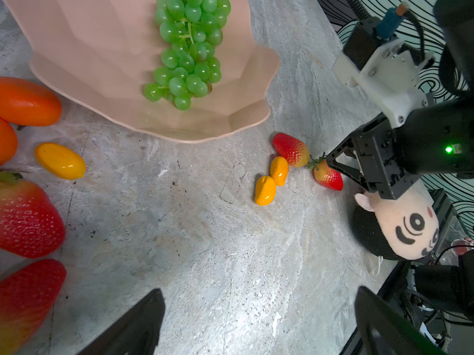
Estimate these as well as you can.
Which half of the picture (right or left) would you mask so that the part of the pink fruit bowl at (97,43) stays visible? right
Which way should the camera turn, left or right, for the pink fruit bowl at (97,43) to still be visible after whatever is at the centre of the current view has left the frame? left
